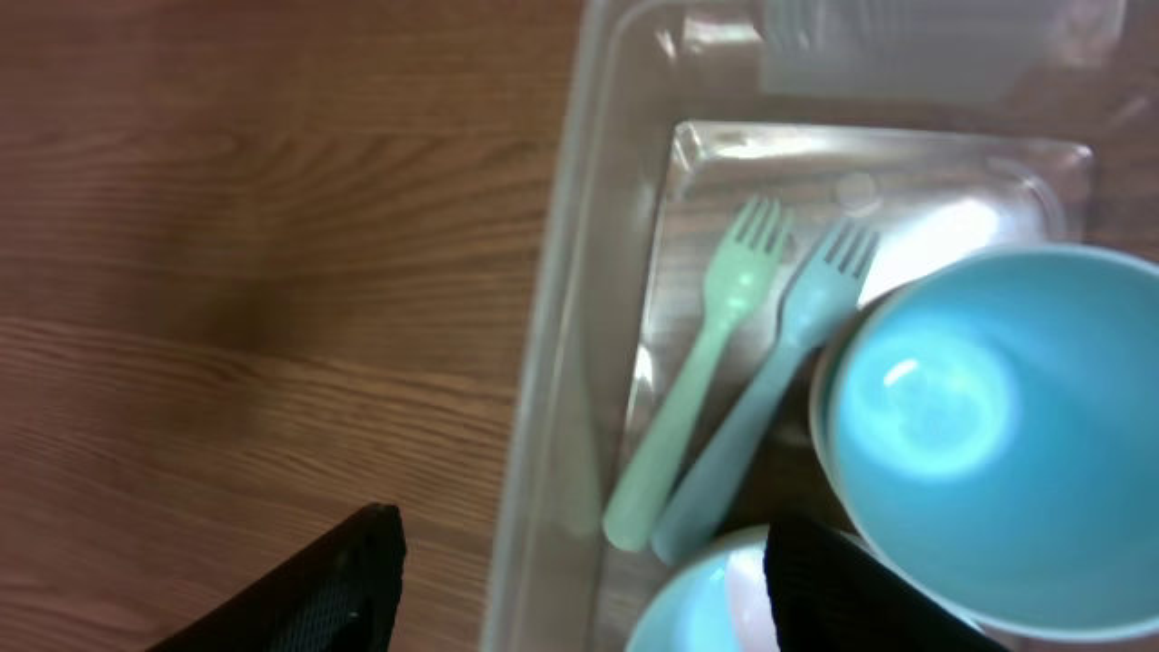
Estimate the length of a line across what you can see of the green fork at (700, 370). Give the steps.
Real span ≈ 16.3 cm
Endpoints: (624, 550), (772, 201)
Apparent span = √((772 − 624)² + (550 − 201)²) = 379 px
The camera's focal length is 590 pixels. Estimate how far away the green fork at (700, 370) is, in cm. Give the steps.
Distance = focal length × real span / apparent span = 590 × 16.3 / 379 = 25.4 cm
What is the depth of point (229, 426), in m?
0.327
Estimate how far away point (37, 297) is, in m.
0.379
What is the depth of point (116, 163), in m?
0.364
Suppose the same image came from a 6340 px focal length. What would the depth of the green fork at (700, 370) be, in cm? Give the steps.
Distance = focal length × real span / apparent span = 6340 × 16.3 / 379 = 272.7 cm
